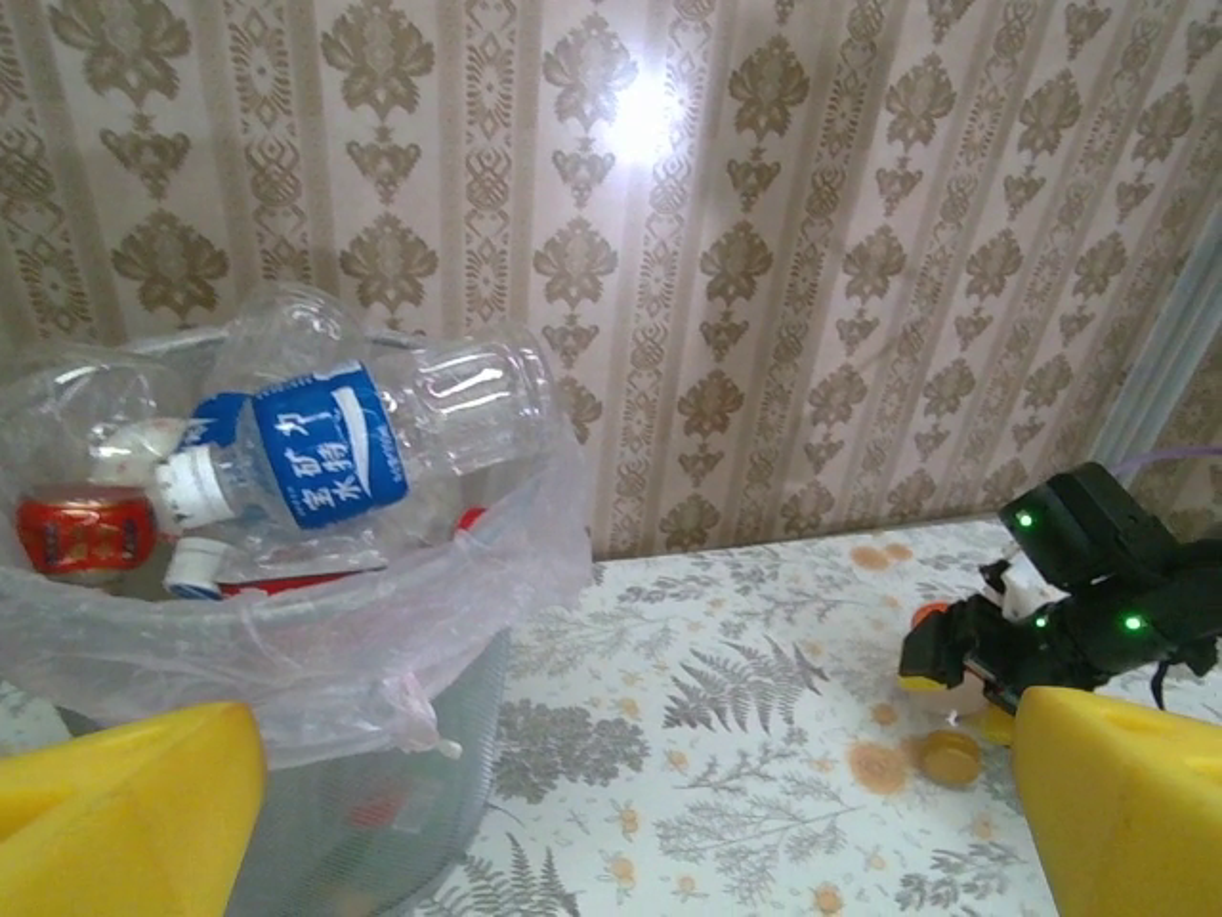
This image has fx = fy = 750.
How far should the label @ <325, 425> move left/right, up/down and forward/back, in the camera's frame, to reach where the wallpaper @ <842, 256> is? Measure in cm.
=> 31.5 to the right / 16.7 up / 37.2 forward
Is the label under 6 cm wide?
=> yes
